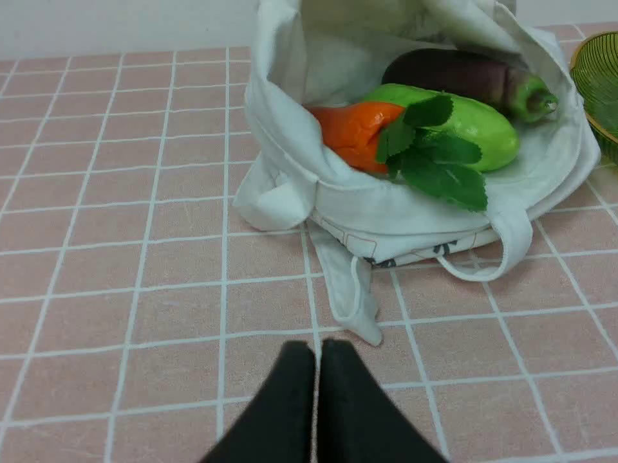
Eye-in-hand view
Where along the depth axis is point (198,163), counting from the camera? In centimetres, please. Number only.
40.0
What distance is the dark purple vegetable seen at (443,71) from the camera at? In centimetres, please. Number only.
37.7
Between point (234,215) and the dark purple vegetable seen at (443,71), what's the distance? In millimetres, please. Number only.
163
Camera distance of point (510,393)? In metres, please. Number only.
0.266
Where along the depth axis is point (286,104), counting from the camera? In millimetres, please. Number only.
267
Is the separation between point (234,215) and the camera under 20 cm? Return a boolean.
false
